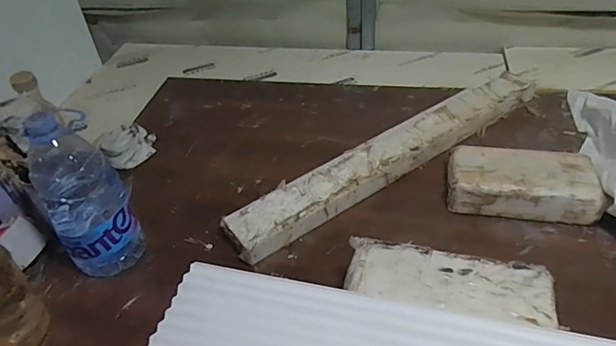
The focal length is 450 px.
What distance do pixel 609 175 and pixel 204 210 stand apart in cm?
63.0

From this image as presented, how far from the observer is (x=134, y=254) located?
686mm

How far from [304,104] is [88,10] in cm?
81.0

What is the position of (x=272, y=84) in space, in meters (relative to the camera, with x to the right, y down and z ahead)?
(-0.087, -0.216, 1.105)

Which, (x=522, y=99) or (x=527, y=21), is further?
(x=527, y=21)

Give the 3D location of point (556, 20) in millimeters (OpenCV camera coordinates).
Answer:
(622, -383, 1135)

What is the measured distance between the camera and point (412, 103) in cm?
96.1

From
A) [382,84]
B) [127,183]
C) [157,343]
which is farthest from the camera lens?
[382,84]

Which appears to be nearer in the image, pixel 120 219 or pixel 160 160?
pixel 120 219

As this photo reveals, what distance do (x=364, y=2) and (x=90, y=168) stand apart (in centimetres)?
83.1

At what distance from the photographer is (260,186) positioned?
2.641 feet

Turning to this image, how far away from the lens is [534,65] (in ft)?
3.58

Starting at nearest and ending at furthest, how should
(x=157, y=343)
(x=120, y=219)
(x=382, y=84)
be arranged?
(x=157, y=343)
(x=120, y=219)
(x=382, y=84)

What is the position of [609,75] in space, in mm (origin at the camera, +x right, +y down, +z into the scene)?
(703, -227, 1055)

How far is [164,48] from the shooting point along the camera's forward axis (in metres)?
1.24

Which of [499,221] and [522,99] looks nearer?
[499,221]

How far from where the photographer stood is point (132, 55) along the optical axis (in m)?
1.42

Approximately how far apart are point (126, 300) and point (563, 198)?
0.65m

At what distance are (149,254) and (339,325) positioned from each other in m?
0.37

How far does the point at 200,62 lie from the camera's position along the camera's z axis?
4.065 feet

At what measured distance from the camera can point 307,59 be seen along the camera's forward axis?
1175 millimetres

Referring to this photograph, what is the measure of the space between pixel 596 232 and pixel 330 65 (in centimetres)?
70.5

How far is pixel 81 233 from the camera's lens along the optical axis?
63.5cm
